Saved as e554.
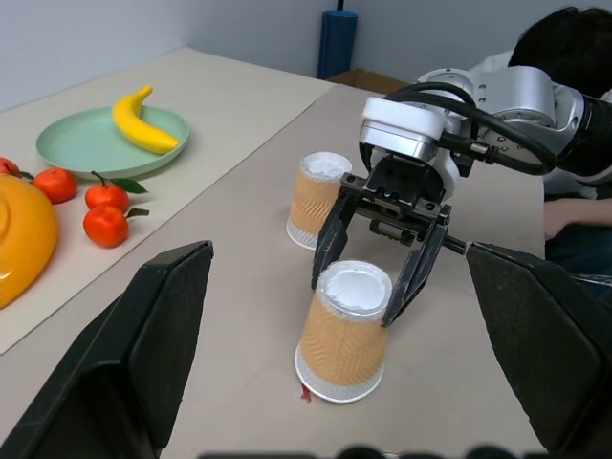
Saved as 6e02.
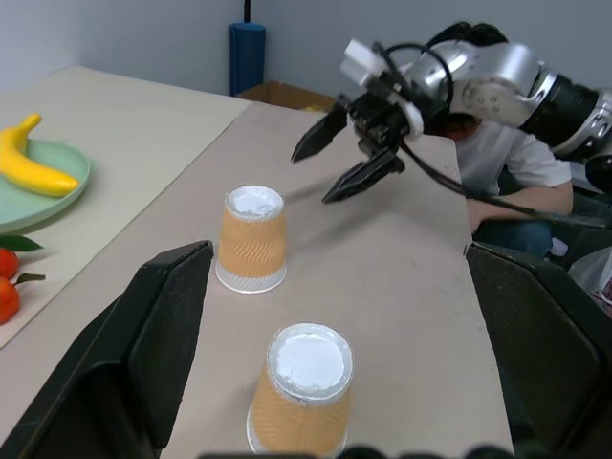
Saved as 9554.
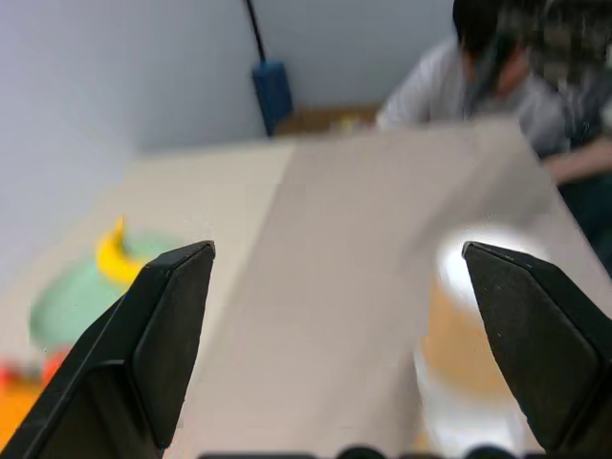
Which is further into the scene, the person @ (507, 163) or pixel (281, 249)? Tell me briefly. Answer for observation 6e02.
the person @ (507, 163)
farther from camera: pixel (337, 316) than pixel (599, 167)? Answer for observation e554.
no
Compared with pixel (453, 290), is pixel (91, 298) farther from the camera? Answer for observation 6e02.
no
